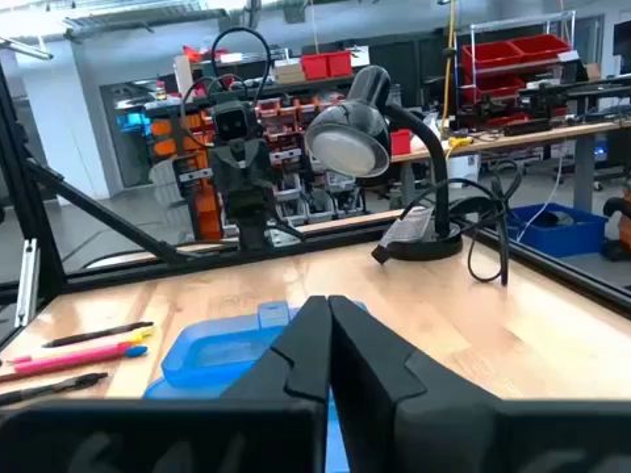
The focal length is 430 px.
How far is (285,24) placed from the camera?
13.861 ft

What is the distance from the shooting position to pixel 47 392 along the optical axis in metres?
0.424

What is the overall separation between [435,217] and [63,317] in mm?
579

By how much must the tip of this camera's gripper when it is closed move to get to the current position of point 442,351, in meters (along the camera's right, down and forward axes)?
(0.119, 0.092, 0.312)

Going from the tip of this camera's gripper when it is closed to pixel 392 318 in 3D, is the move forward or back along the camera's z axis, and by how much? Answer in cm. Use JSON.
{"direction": "forward", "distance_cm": 38.4}

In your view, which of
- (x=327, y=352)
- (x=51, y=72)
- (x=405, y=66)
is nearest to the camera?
(x=327, y=352)

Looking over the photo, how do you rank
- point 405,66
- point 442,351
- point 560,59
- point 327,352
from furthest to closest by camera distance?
1. point 405,66
2. point 560,59
3. point 442,351
4. point 327,352

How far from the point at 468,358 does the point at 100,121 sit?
15.657 feet

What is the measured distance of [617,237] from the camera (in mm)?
2268

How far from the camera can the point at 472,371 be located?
0.389 meters

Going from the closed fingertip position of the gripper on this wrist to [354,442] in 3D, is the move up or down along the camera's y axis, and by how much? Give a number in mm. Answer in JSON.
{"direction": "down", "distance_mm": 19}

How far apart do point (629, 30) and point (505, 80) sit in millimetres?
1084

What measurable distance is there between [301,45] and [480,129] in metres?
2.382

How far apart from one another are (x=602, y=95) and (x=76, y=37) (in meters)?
4.608

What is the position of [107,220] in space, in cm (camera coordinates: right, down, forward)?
(-33.6, -2.7, 66.7)

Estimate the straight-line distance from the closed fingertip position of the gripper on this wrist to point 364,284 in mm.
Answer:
489

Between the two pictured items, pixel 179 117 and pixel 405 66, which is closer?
pixel 179 117

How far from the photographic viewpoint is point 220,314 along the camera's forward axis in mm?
555

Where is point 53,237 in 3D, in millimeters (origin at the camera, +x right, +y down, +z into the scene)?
(-428, 1, 666)

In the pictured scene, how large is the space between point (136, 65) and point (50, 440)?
4.988 meters

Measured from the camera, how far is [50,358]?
1.579 feet

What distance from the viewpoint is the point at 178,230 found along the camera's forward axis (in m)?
2.306

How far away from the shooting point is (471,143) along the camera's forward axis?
7.315 feet

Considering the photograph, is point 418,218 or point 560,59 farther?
point 560,59

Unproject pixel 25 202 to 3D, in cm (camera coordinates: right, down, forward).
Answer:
(-45.1, -5.2, 63.1)

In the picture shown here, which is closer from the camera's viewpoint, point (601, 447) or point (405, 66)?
point (601, 447)

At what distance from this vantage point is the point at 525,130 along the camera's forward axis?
2.444 metres
